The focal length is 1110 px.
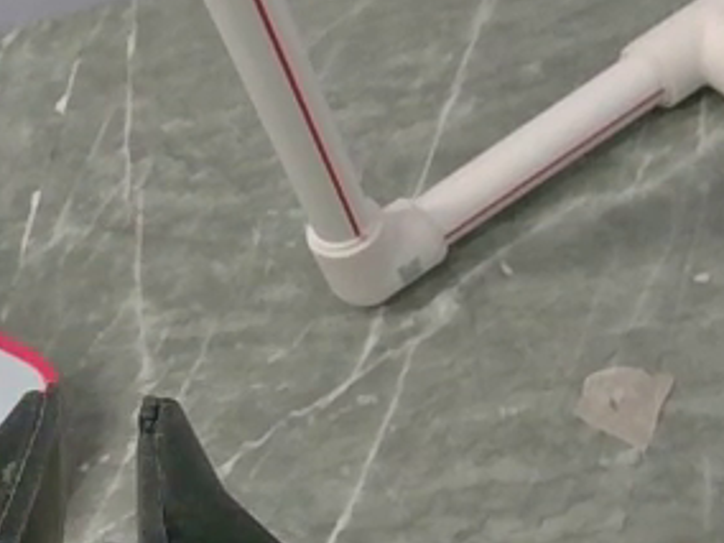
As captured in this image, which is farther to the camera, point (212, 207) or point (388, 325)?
point (212, 207)

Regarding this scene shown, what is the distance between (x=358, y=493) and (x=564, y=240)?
0.144 meters

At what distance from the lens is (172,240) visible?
56.6 cm

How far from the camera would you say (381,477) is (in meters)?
0.456

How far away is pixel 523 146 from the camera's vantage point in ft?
1.659

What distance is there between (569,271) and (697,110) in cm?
10.0

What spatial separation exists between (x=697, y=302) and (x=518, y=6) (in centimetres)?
20.8

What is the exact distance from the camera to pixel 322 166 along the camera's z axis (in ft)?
1.418

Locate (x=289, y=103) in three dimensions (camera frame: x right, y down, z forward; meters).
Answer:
(-0.027, -0.061, 0.403)

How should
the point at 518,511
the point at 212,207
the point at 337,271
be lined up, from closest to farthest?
the point at 518,511
the point at 337,271
the point at 212,207

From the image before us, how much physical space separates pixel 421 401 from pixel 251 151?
0.613 ft

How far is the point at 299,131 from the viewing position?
415mm

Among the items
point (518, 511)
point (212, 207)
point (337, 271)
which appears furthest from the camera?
point (212, 207)

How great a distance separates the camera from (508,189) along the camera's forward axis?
50.4 cm

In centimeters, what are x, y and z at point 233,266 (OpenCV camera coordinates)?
(-6.5, -0.2, 54.5)

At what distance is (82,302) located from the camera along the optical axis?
55.6 cm

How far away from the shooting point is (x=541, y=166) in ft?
1.661

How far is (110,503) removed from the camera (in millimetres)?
477

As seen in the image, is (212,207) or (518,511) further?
(212,207)

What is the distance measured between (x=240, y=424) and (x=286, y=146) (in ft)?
0.436

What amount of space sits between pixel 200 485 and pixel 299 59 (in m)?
0.302

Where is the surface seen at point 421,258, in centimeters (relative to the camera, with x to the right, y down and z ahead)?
(2.4, -0.5, 49.2)

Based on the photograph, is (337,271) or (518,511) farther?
(337,271)
